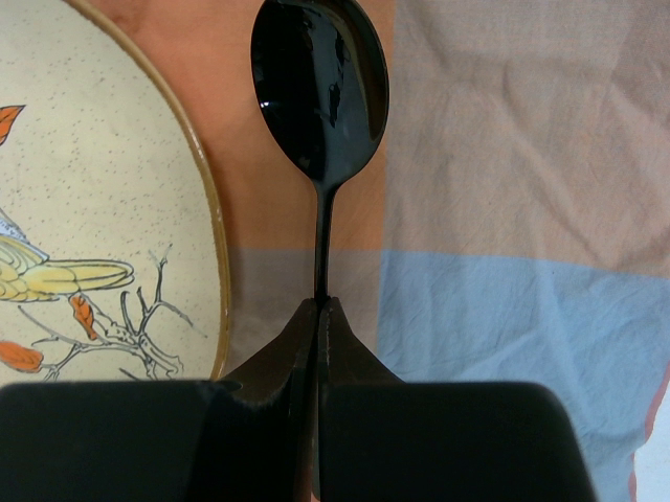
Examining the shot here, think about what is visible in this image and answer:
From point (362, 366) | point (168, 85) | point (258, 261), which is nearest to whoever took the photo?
point (362, 366)

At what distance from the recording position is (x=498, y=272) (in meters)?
0.143

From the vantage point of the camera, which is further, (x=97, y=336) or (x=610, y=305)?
(x=97, y=336)

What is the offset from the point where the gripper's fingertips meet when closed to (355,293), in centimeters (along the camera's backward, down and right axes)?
(-0.5, -0.5, 1.2)

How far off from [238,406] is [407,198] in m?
0.109

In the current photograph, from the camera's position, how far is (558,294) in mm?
142

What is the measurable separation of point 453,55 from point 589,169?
0.055 metres

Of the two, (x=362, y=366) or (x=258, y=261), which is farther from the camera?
(x=258, y=261)

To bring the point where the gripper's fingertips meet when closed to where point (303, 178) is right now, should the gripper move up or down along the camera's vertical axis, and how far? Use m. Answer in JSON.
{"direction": "up", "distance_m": 0.045}

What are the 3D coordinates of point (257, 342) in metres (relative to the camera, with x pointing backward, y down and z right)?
(-0.163, 0.035, -0.031)

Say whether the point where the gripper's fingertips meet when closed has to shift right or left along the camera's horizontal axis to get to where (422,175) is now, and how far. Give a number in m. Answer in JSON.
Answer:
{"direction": "right", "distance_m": 0.033}

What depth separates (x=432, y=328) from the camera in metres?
0.154

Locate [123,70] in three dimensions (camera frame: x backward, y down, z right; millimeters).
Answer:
(-125, -56, -65)

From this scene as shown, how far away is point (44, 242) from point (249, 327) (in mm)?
87

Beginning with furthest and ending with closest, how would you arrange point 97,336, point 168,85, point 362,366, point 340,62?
1. point 97,336
2. point 168,85
3. point 340,62
4. point 362,366

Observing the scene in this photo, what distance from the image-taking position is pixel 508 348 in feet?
0.495

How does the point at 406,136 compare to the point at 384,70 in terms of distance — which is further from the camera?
the point at 406,136

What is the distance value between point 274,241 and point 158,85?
6.1 cm

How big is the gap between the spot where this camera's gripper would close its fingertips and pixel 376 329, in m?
0.024

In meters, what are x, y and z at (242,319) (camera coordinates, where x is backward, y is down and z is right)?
(-0.159, 0.025, -0.036)

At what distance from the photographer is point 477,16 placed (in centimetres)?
11.3

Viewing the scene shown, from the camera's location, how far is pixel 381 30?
0.118 meters

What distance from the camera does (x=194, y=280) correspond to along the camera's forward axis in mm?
154

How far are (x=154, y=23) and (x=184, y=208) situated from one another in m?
0.057

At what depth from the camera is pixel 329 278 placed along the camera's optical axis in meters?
0.153

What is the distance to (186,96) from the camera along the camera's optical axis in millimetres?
132

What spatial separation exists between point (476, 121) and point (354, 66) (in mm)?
43
